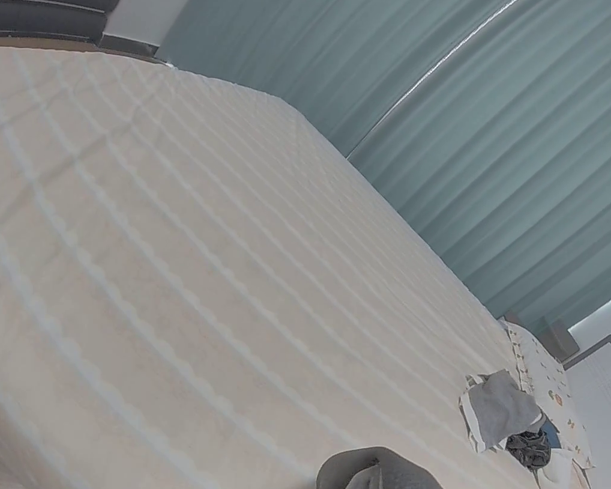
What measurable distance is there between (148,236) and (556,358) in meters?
1.88

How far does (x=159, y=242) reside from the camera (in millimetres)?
420

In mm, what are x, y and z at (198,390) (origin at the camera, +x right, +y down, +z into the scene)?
(-116, 142, 300)

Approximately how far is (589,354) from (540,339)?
37.2 cm

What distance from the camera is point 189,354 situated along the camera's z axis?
0.33 meters

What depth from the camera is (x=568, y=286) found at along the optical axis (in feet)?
4.64

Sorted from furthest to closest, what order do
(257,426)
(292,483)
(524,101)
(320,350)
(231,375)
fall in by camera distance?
(524,101), (320,350), (231,375), (257,426), (292,483)

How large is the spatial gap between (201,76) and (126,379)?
1.02 meters

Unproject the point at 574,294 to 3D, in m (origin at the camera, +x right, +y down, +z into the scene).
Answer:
(1.592, 0.230, 1.405)

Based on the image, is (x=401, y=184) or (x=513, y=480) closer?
(x=513, y=480)

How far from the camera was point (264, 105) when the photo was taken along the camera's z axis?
1242mm

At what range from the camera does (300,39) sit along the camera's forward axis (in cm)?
176.8

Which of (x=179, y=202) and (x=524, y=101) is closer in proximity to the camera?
(x=179, y=202)

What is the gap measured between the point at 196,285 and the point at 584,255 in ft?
6.38

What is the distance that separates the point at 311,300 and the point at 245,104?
0.83 metres

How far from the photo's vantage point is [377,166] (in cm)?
175.1

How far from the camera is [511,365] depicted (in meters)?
0.98

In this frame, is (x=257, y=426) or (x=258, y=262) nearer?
(x=257, y=426)

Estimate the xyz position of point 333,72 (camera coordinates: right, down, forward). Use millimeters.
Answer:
(117, -981, 1731)

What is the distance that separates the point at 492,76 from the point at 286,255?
154.1 cm

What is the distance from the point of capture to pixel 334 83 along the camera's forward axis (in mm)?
1741

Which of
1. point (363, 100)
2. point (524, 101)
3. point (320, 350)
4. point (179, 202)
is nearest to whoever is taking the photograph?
point (320, 350)

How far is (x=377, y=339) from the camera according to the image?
22.05 inches
